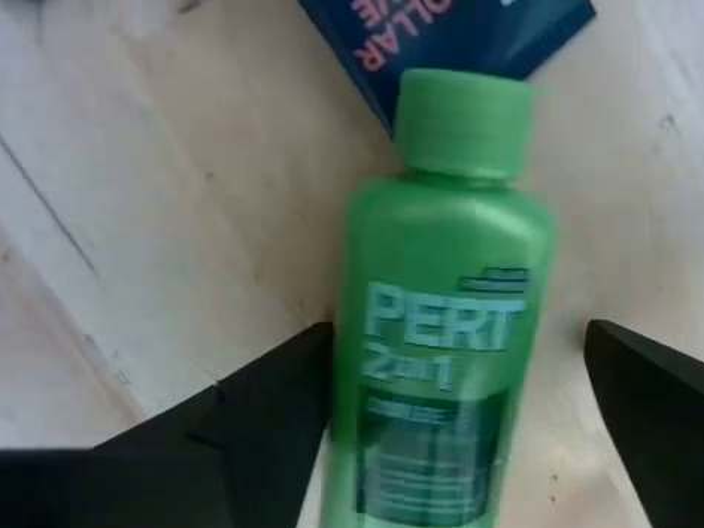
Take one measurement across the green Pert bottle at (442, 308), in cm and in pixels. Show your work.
Actual span ≈ 3.5 cm
Edge pixels: (342, 299), (538, 318)
Span in pixels = √((538 - 342)² + (318 - 299)²) = 197 px
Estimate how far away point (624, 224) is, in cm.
10.5
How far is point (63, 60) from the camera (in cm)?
9.2
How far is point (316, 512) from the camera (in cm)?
12.5
